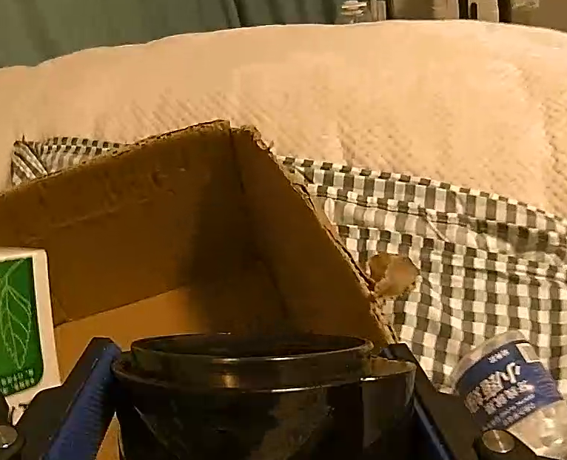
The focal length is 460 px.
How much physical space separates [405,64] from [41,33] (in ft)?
3.94

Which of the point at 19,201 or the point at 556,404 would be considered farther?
the point at 19,201

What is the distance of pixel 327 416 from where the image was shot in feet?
0.27

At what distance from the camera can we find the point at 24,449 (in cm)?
6.5

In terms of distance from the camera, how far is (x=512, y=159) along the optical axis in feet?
1.30

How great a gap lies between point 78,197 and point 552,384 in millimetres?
337

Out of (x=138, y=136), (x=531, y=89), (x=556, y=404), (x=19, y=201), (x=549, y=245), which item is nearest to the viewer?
(x=556, y=404)

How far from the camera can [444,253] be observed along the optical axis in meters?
0.36

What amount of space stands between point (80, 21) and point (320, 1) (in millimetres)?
1284

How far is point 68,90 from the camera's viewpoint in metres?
0.66

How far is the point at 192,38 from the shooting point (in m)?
0.71

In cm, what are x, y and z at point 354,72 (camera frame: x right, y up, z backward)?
(8.3, 17.9, -49.6)

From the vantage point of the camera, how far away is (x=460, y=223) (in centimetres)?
36.9

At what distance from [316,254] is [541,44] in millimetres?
472

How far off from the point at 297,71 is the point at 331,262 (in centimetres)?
36.0

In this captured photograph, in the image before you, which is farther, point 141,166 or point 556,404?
point 141,166

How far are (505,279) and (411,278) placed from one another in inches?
7.93

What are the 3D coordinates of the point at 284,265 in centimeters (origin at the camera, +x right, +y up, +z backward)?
(0.1, -2.4, -30.9)

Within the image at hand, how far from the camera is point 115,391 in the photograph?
0.10 metres

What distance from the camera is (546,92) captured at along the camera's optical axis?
42.3cm

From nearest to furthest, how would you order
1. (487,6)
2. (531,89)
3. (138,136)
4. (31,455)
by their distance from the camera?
1. (31,455)
2. (531,89)
3. (138,136)
4. (487,6)

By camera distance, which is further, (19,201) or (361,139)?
(361,139)

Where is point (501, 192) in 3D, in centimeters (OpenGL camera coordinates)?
(19.8, 3.3, -38.0)
